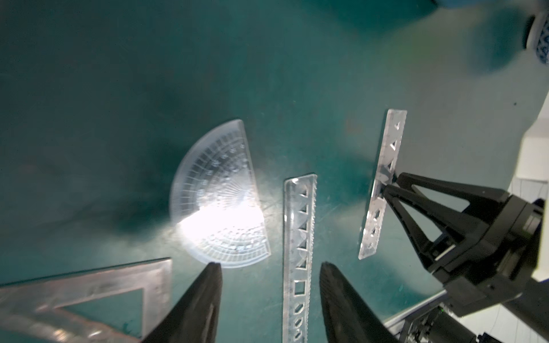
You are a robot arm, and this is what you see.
If the set square got shoved away from the protractor, would it move to the right from the camera's view? Answer: no
If detections are sorted by top-left-origin y in descending order, which comes first, the short stencil ruler at (389, 149) or the set square? Answer: the set square
Would the short stencil ruler at (389, 149) need a longer hook than the protractor to pull it in to the camera? Answer: yes
If the set square and the short stencil ruler at (389, 149) were swept leftward together in the camera's view, which of the short stencil ruler at (389, 149) or the set square would be at the back, liable to be bumped from behind? Answer: the short stencil ruler
In image coordinates where x increases rightward, what sign, positive or negative, does the horizontal displacement from the protractor to the short stencil ruler at (389, 149) have? Answer: positive
Does the short stencil ruler at (389, 149) fail to be farther from the camera than the set square? Answer: no
